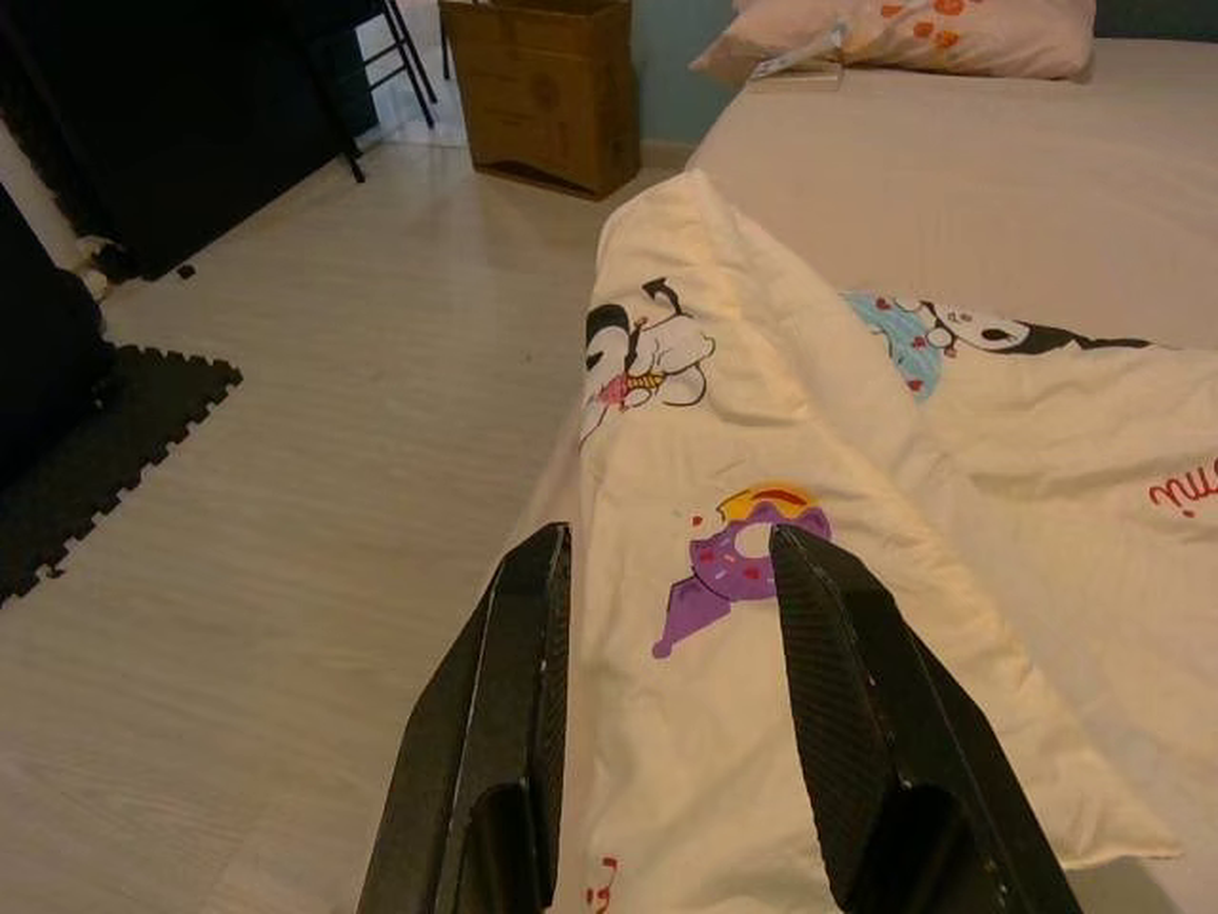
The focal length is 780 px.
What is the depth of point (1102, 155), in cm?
97.1
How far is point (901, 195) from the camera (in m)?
0.892
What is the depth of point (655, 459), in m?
0.528
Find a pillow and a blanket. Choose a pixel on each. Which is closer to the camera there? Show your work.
Pillow: at (1038, 39), depth ≈ 121.5 cm
Blanket: at (1017, 471), depth ≈ 57.2 cm
Depths: 57.2 < 121.5
Closer to the camera: blanket
